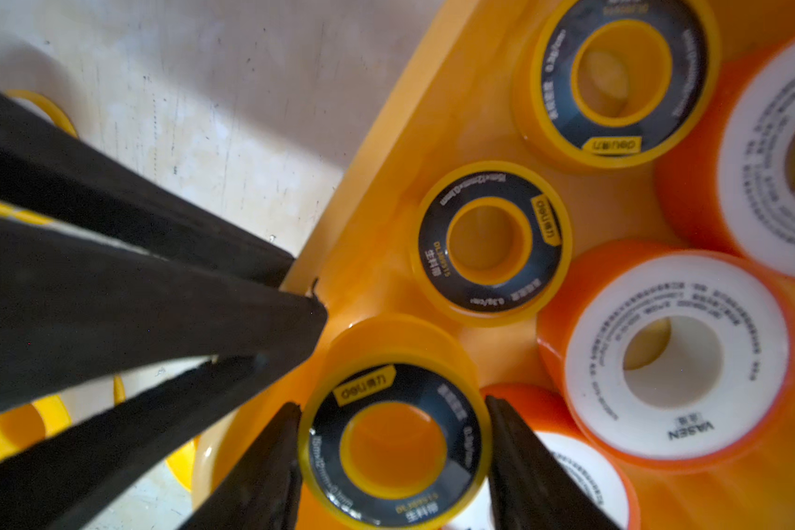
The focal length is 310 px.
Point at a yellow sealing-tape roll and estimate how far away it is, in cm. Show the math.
Pixel: (421, 480)
Opposite edges: (302, 419), (489, 424)
Size in the image = √((489 − 302)² + (424 − 419)²) = 187 px
True size ≈ 5.1 cm
Distance from the camera = focal length × true size / size in the image = 310 × 5.1 / 187 = 8.5 cm
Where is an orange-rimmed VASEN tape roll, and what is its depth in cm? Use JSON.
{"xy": [670, 342], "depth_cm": 11.7}
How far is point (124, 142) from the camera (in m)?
0.143
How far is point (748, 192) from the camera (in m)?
0.096
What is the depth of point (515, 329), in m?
0.132
